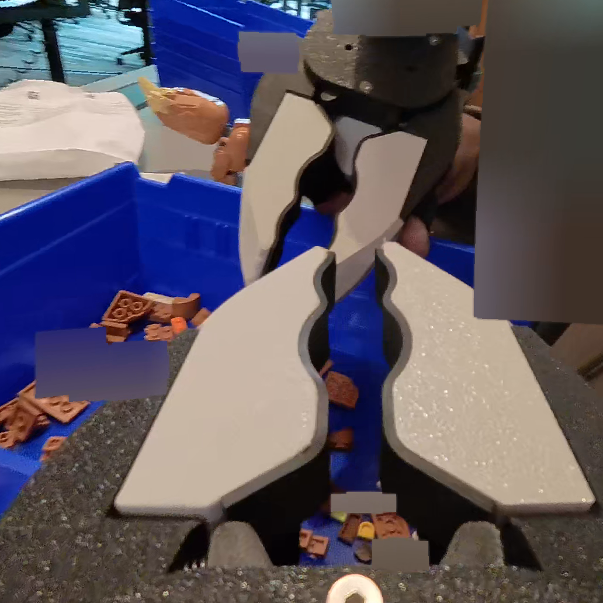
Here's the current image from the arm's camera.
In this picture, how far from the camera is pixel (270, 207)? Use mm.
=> 200
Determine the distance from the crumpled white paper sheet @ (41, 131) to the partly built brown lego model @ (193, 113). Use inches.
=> 7.0
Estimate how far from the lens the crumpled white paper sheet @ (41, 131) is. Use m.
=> 0.563
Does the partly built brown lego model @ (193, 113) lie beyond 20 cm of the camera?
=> Yes
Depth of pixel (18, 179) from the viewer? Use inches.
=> 20.4
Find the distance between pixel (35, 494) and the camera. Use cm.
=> 7.1
